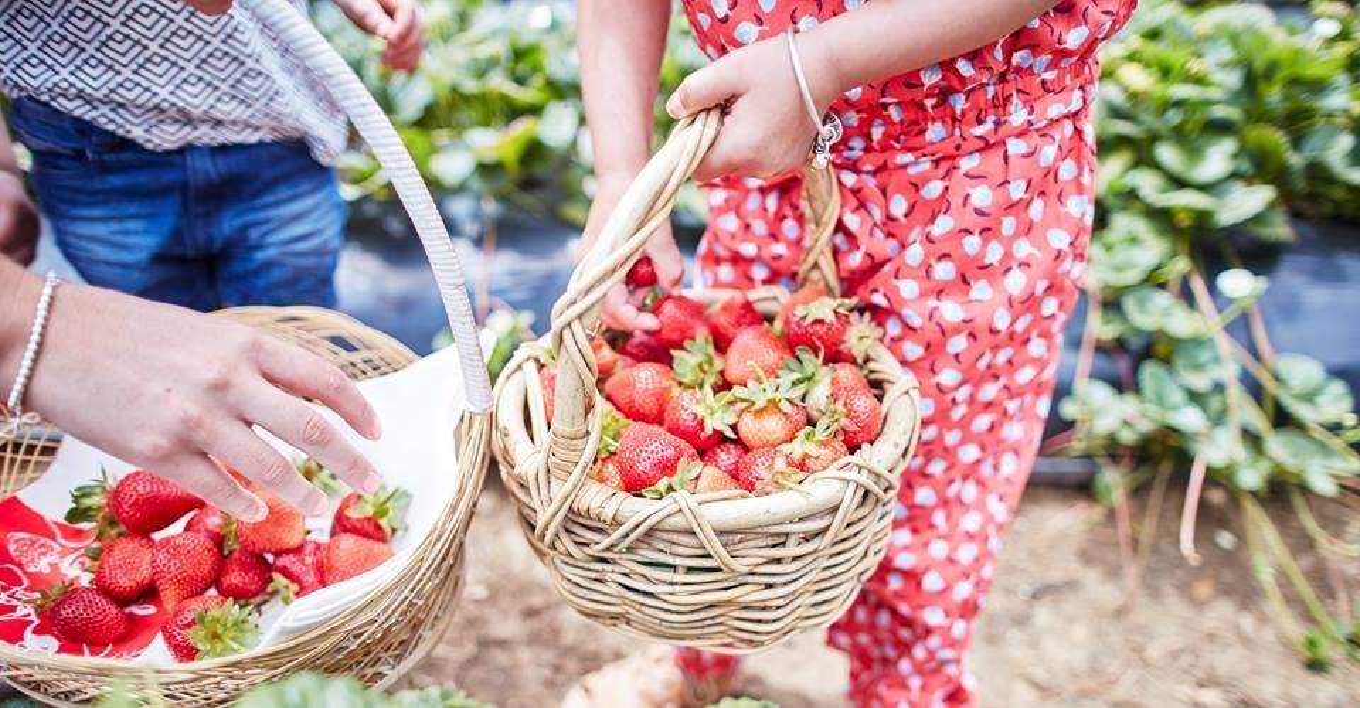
To pick up the wicker basket at (x=689, y=533), how wide is it across, in centimetres? Answer: 18.8
In the actual world, the wicker basket at (x=689, y=533) is how far from the thin chain bracelet at (x=809, y=105), in centimetres? Answer: 18.3
Please tell me how long the thin chain bracelet at (x=809, y=105) is. Use centimetres. Answer: 6.0
Please report the distance between the lens and the wicker basket at (x=689, y=533). Use centimetres. Answer: 54.2
